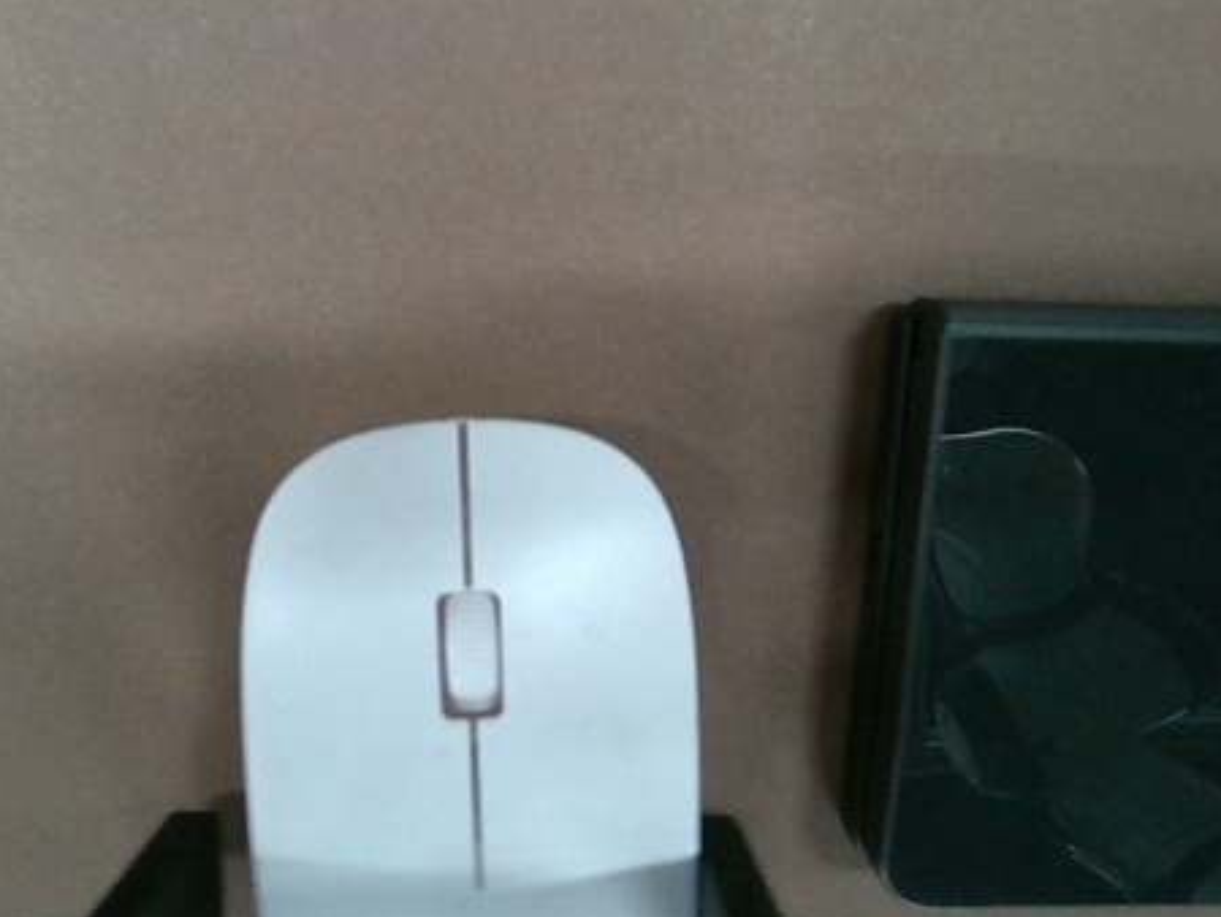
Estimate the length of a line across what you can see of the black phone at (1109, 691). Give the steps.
Actual span: about 8.3 cm
Edges: (1109, 307), (1109, 904)
Apparent span = 904 - 307 = 597 px
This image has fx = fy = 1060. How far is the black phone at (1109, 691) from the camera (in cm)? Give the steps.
Depth = focal length * actual span / apparent span = 1060 * 8.3 / 597 = 14.7 cm
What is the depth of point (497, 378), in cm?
14.0
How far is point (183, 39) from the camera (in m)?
0.129
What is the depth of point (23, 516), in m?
0.141
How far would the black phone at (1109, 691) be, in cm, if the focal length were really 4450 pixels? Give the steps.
Depth = focal length * actual span / apparent span = 4450 * 8.3 / 597 = 61.9 cm
